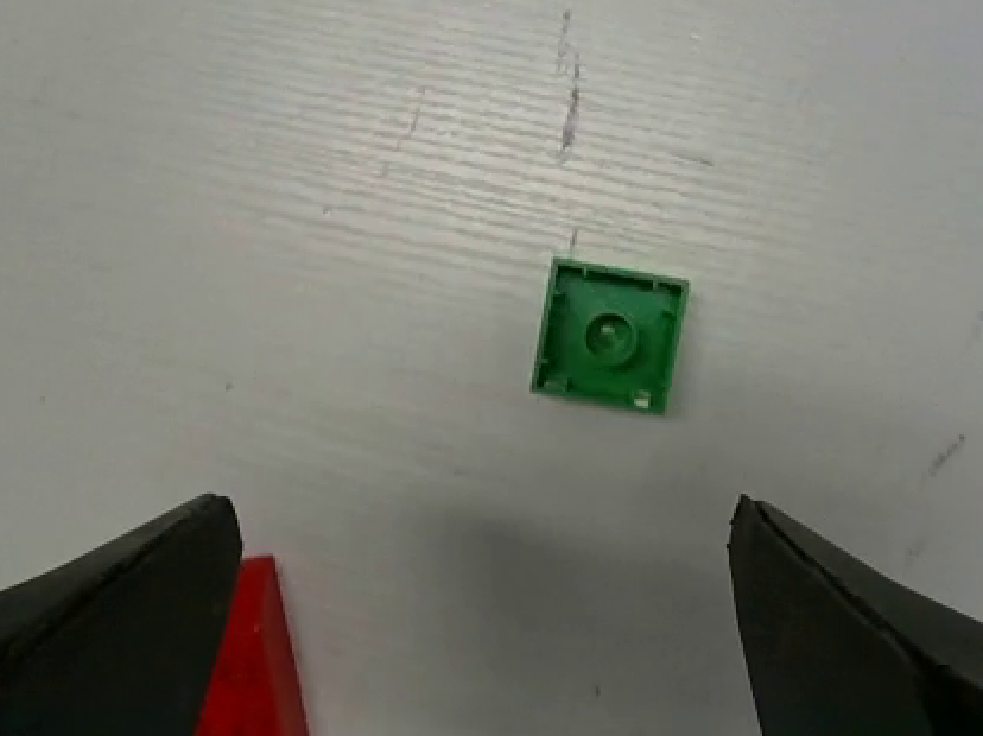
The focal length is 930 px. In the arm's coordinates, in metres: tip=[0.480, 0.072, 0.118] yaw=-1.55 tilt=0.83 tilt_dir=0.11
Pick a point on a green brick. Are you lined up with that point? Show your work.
Green brick: pixel (611, 321)
Where the gripper would land if lowered straight down: (531, 462)
Gap right in the picture ~ 0.020 m
Gap up in the picture ~ 0.036 m
Picture right, in the arm's axes = (cos(yaw), sin(yaw)) = (cos(-1.55), sin(-1.55)) = (0.021, -1.000)
Picture up, in the arm's axes = (-sin(yaw), cos(yaw)) = (1.000, 0.021)
Move = gap right * picture right + gap up * picture up = 0.020 * (0.021, -1.000) + 0.036 * (1.000, 0.021) = (0.036, -0.019) m
Target = tip + move = (0.480, 0.072) + (0.036, -0.019) = (0.516, 0.053) m
Distance to move = sqrt(0.036**2 + (-0.019)**2) = 0.041 m
Lined up (within 0.02 m)? 0.041 >= 0.02, so no
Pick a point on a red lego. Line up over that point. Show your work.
Red lego: pixel (252, 727)
Where the gripper would land if lowered straight down: (531, 462)
Gap right in the picture ~ -0.070 m
Gap up in the picture ~ -0.068 m
Picture right, in the arm's axes = (cos(yaw), sin(yaw)) = (cos(-1.55), sin(-1.55)) = (0.021, -1.000)
Picture up, in the arm's axes = (-sin(yaw), cos(yaw)) = (1.000, 0.021)
Move = gap right * picture right + gap up * picture up = -0.070 * (0.021, -1.000) + (-0.068) * (1.000, 0.021) = (-0.069, 0.069) m
Target = tip + move = (0.480, 0.072) + (-0.069, 0.069) = (0.411, 0.141) m
Distance to move = sqrt((-0.069)**2 + 0.069**2) = 0.098 m
Lined up before the move (within 0.02 m)? 0.098 >= 0.02, so no
